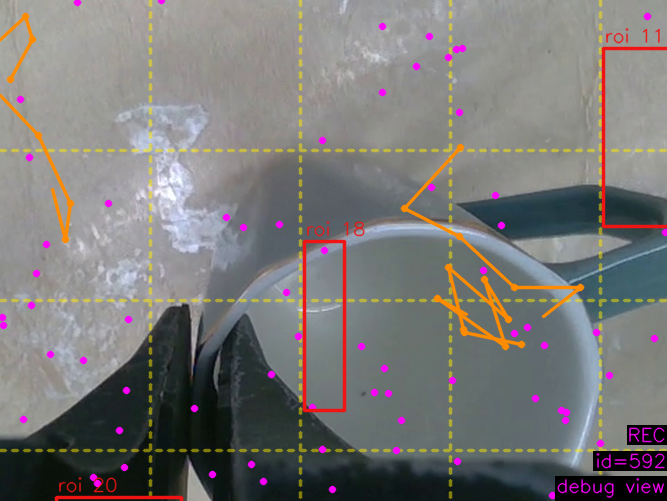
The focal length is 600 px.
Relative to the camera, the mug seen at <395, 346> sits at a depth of 187 millimeters.
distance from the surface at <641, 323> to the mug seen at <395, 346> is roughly 121 millimeters
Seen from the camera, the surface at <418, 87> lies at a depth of 219 millimeters.
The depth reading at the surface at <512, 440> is 144 millimeters.
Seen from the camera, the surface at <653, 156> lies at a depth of 237 millimeters.
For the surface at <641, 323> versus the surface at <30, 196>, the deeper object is the surface at <641, 323>.
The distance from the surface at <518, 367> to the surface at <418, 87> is 113 millimeters.
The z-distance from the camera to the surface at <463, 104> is 223 millimeters.
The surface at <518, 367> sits 145 millimeters from the camera.
